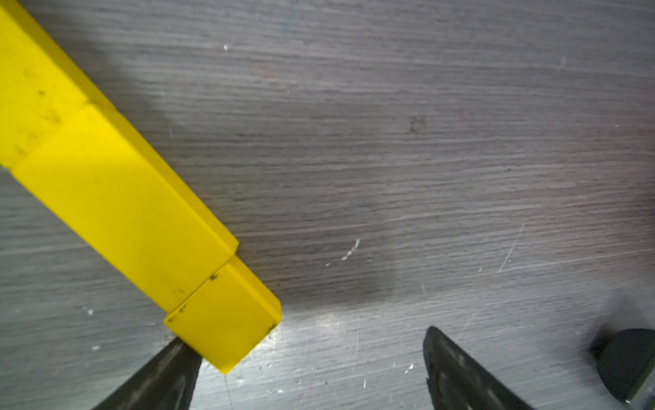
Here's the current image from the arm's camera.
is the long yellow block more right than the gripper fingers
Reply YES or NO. NO
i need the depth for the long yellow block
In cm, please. 6.7 cm
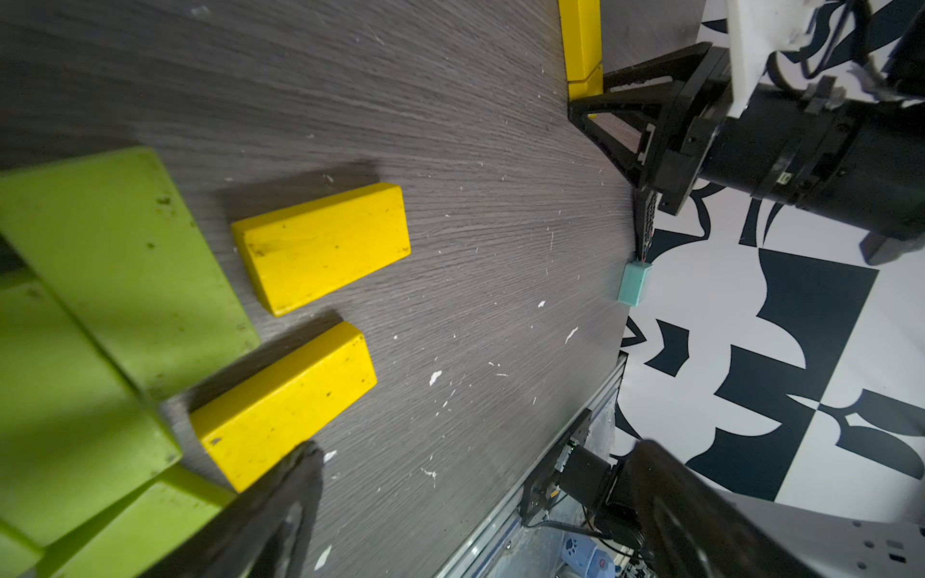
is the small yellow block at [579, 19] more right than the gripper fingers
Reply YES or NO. YES
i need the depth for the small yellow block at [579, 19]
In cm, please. 20.8 cm
